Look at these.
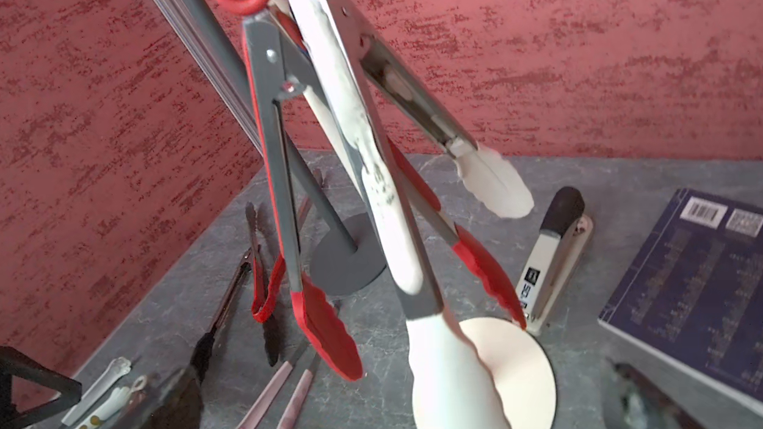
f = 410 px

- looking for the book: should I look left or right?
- Right.
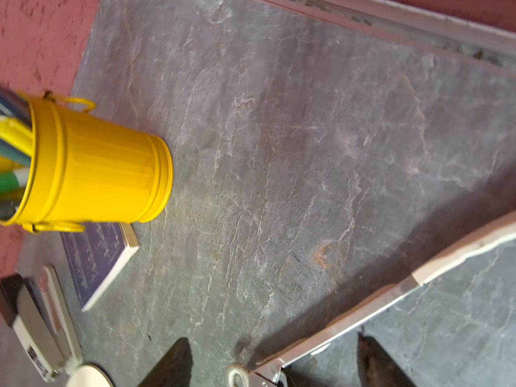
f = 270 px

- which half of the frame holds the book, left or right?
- Left.
